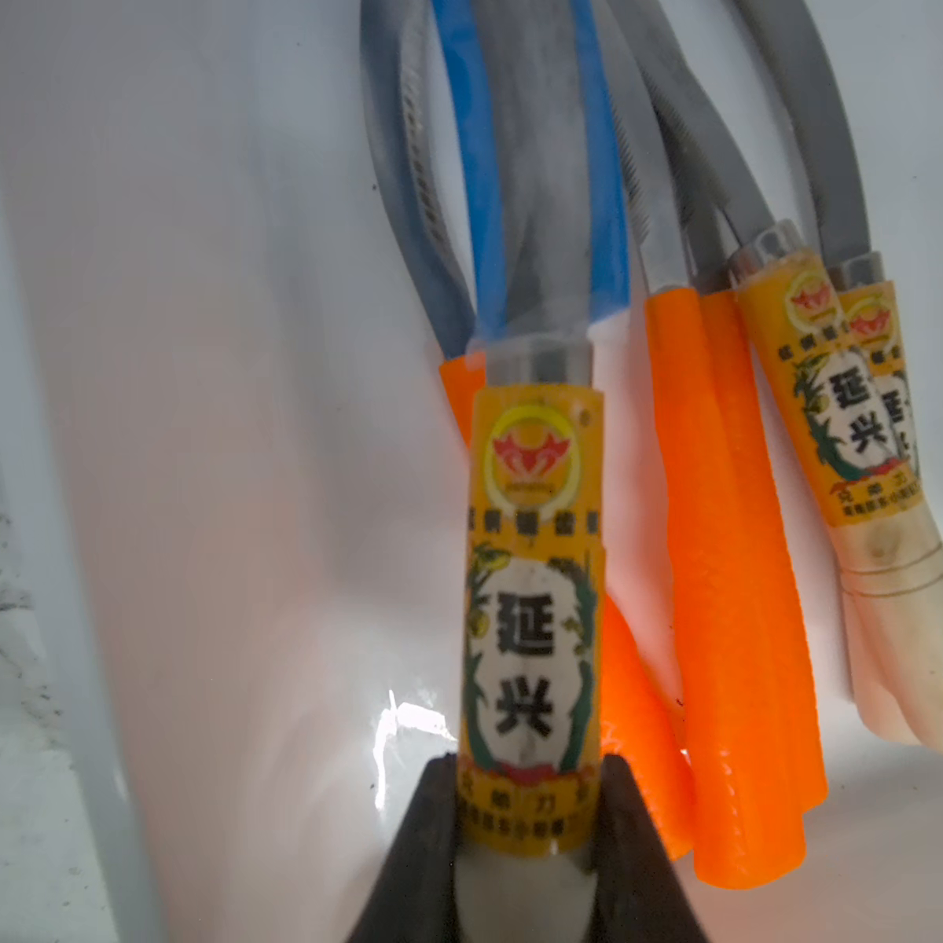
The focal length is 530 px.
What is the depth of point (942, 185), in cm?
16.0
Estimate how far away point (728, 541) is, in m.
0.139
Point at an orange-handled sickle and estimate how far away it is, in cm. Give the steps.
Position in the image: (747, 849)
Edges: (700, 310), (752, 886)
Size in pixels = sqrt((752 - 700)^2 + (886 - 310)^2) = 578 px
Real size ≈ 14.3 cm
Distance = focal length * real size / size in pixels = 530 * 14.3 / 578 = 13.1 cm
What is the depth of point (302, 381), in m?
0.138
